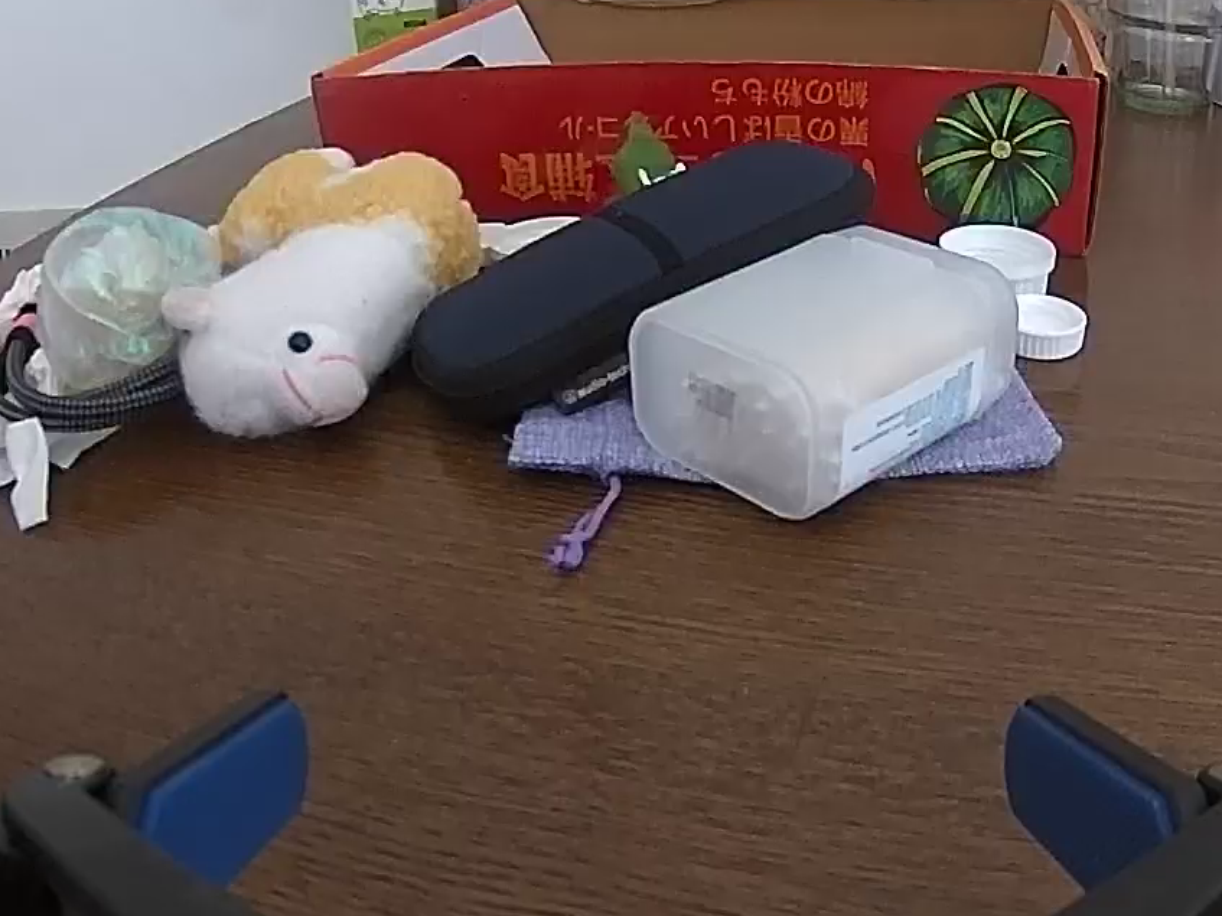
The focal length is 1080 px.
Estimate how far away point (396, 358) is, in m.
0.315
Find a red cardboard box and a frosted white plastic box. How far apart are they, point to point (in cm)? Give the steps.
Red cardboard box: at (557, 100), depth ~ 40.2 cm
Frosted white plastic box: at (789, 380), depth ~ 23.4 cm
Difference in the image plane ~ 13.9 cm
Depth difference = 40.2 - 23.4 = 16.8 cm
Straight-line distance = sqrt(difference in the image plane**2 + depth difference**2) = sqrt(13.9**2 + 16.8**2) = 21.8 cm
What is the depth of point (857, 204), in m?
0.304
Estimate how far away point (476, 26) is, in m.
0.557
